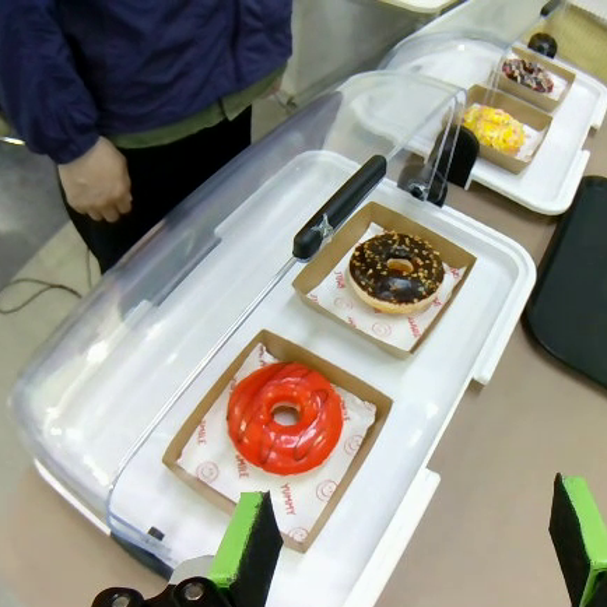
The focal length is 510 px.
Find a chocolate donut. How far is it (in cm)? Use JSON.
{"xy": [395, 266], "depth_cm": 48.8}
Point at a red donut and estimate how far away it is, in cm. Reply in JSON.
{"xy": [280, 448], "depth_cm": 36.9}
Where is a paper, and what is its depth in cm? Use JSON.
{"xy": [400, 332], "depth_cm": 47.7}
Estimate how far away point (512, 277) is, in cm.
52.9
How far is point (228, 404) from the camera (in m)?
0.39
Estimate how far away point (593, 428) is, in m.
0.46
